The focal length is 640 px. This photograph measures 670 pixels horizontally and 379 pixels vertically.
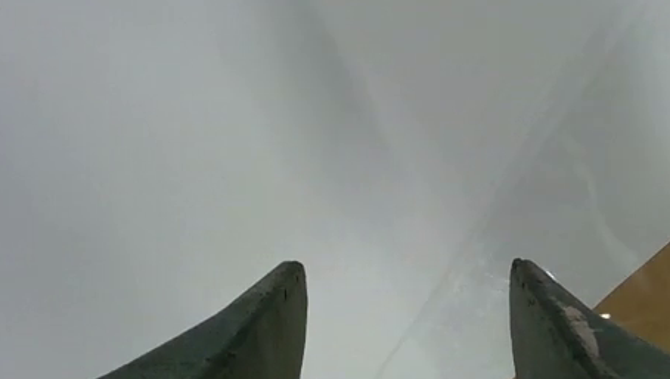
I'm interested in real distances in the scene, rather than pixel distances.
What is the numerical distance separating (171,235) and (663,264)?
0.596 feet

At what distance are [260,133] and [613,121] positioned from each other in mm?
123

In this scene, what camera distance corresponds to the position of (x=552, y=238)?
0.223m

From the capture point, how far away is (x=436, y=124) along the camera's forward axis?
219mm

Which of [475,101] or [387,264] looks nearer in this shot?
[475,101]

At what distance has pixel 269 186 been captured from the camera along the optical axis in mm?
236

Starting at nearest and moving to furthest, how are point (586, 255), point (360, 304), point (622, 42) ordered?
1. point (622, 42)
2. point (586, 255)
3. point (360, 304)

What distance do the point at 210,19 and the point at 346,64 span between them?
48 millimetres

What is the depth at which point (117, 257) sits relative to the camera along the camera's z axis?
0.835ft

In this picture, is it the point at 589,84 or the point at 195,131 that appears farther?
the point at 195,131

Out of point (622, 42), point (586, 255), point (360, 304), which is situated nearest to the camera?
point (622, 42)

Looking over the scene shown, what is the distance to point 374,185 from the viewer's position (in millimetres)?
229

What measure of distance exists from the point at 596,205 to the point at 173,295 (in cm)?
16.3

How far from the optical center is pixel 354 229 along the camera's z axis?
0.235 meters

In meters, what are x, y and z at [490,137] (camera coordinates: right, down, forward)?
(0.054, -0.018, 0.217)

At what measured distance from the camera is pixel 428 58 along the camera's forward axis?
0.213 m

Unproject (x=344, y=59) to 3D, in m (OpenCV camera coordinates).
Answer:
(0.004, -0.044, 0.218)

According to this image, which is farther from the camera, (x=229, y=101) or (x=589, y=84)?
(x=229, y=101)

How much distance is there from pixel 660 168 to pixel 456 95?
75 millimetres

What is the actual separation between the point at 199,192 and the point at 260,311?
138 millimetres

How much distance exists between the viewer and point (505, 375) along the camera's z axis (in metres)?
0.241

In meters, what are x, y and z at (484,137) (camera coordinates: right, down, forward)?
(0.052, -0.018, 0.217)

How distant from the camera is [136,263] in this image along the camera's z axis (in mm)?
254
